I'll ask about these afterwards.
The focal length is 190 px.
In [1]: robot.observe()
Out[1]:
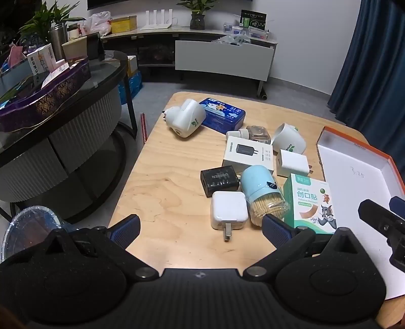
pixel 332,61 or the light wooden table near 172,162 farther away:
pixel 332,61
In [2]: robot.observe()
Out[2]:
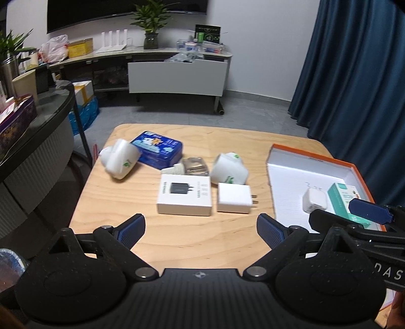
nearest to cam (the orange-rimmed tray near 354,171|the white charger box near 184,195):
the white charger box
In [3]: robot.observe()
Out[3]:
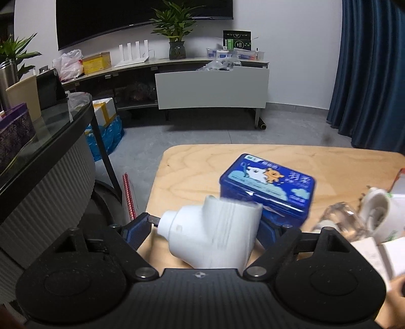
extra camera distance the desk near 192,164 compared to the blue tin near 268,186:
8.2 cm
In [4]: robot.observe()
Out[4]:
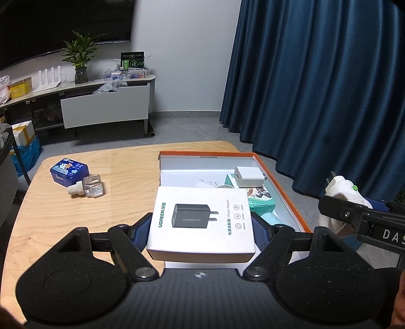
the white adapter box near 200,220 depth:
13.0 cm
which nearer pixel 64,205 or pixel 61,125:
pixel 64,205
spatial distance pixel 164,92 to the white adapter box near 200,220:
165.9 cm
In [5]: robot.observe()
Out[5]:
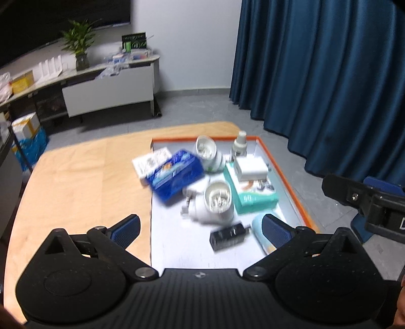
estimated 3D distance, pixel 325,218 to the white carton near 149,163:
82.6 cm
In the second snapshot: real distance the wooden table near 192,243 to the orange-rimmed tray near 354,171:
39.1 cm
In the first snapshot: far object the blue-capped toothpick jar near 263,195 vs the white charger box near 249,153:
the white charger box
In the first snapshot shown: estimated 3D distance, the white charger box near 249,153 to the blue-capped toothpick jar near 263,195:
8.8 cm
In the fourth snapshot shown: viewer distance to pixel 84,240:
7.6 cm
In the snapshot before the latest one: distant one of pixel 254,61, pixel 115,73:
pixel 254,61
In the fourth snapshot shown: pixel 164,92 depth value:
156.2 cm
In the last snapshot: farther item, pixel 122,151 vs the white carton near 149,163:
pixel 122,151
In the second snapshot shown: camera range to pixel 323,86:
111.4 cm
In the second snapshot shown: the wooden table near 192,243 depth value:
23.7 cm
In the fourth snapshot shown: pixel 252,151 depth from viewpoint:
140.2 cm
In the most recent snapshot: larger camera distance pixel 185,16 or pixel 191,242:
pixel 185,16
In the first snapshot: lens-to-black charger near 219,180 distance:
24.5 cm
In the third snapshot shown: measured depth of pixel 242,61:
89.5 cm
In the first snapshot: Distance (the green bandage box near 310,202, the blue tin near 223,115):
20.7 cm
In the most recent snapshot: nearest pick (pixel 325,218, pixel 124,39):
pixel 325,218
